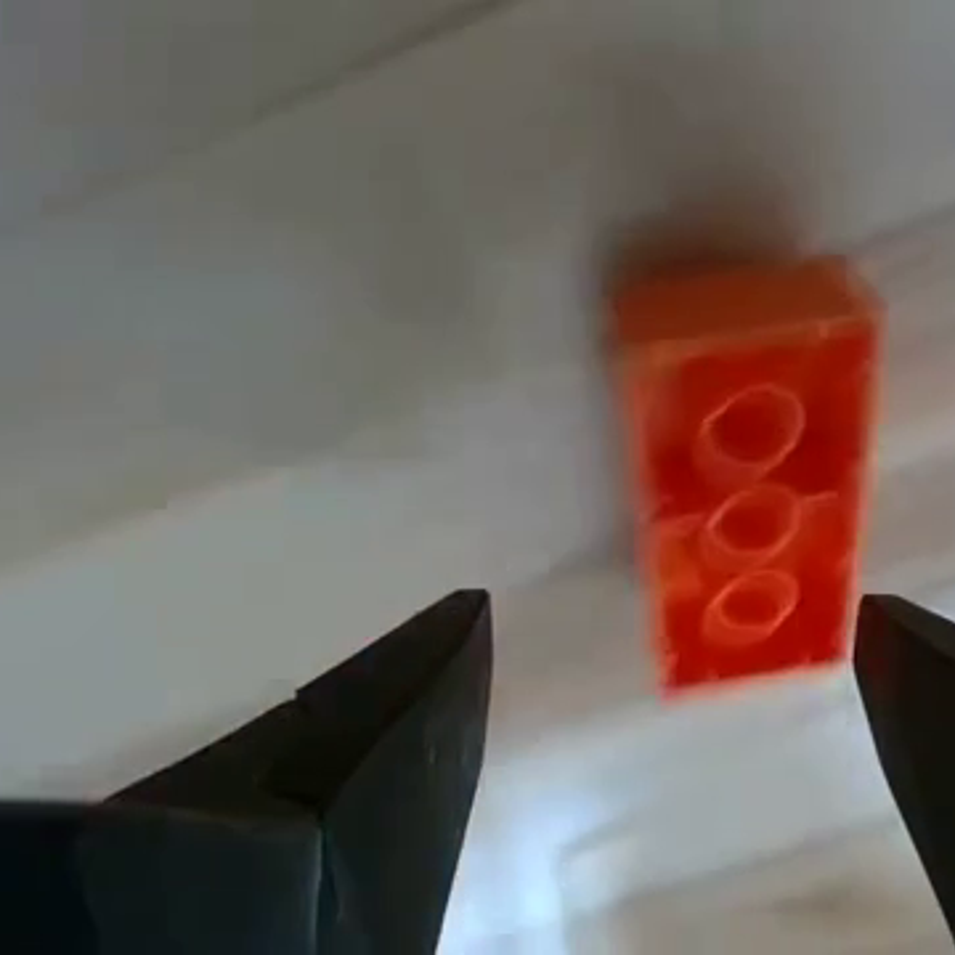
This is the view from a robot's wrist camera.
Q1. Break down the path from the hand to the orange two-by-four brick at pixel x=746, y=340 into its three gripper-frame parts. Roughly is fine.
A1. right by 7 millimeters, up by 35 millimeters, forward by 6 millimeters

